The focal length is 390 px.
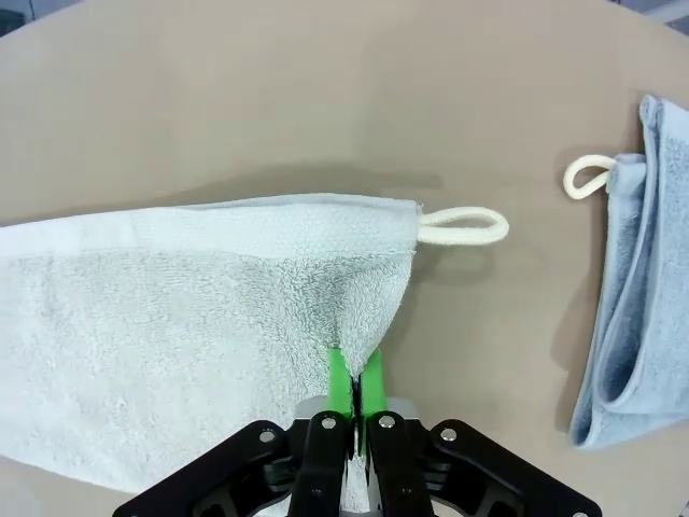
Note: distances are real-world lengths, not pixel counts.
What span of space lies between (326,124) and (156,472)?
203 millimetres

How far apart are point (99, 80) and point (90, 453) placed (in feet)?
0.70

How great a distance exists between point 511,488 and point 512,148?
0.453 feet

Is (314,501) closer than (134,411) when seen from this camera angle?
Yes

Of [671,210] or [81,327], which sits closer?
[671,210]

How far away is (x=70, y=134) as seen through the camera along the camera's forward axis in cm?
15.6

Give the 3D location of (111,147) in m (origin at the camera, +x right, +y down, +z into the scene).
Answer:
(-0.113, -0.058, 0.159)

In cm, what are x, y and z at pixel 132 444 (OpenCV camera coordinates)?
(-11.9, 9.8, 18.0)

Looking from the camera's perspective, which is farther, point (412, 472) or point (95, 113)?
point (95, 113)

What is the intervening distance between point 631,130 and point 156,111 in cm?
23.4

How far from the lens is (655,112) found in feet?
0.46

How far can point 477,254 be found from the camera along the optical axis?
17.2cm

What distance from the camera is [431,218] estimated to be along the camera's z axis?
0.15 m

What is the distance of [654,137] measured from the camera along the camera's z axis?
14.4cm

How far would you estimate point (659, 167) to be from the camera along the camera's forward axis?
144mm

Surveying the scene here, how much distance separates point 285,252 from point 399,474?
0.295ft

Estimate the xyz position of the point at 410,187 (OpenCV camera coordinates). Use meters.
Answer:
(0.028, -0.034, 0.164)

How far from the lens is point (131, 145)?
159 millimetres

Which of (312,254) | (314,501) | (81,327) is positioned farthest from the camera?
(81,327)

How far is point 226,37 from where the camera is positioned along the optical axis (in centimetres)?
14.7

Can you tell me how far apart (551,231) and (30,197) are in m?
0.27

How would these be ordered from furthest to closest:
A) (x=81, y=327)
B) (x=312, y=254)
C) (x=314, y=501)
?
(x=81, y=327) → (x=312, y=254) → (x=314, y=501)

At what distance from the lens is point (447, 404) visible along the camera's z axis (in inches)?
7.54
